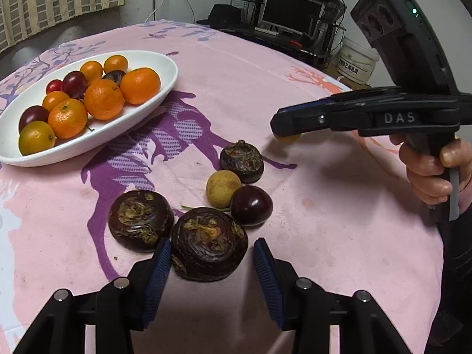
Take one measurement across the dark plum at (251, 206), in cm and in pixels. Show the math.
Real span ≈ 2.6 cm
Edges: (235, 191), (265, 220)
Span in pixels = √((265 - 235)² + (220 - 191)²) = 42 px
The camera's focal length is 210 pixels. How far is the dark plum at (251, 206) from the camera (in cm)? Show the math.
Distance from the camera = focal length × real span / span in pixels = 210 × 2.6 / 42 = 13.0 cm
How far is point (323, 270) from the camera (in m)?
0.122
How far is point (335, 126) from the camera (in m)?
0.115
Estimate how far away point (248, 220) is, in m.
0.125
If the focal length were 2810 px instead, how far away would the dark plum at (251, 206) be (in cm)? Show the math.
Distance from the camera = focal length × real span / span in pixels = 2810 × 2.6 / 42 = 174.0 cm
